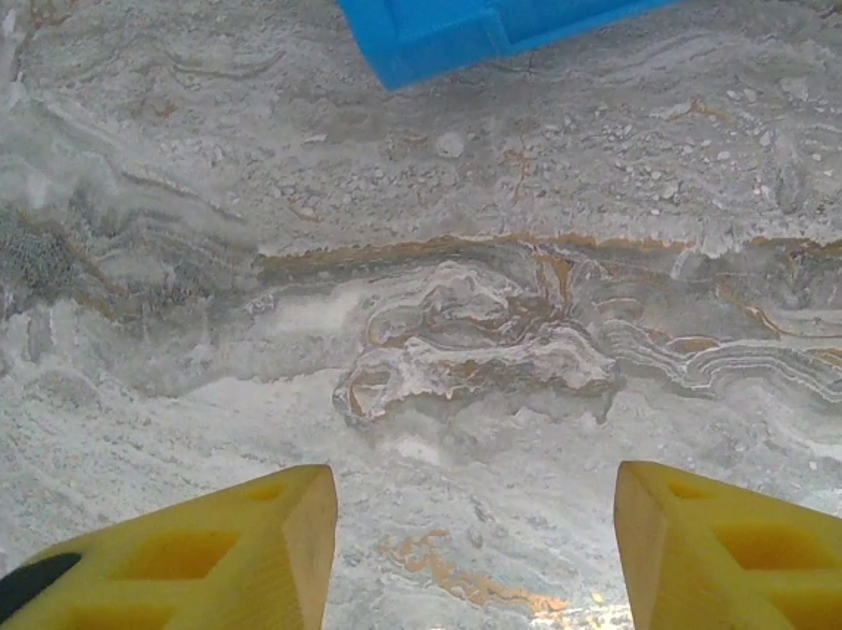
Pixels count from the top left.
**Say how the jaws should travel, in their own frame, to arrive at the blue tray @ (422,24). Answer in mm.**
left: 15, up: 66 and forward: 113

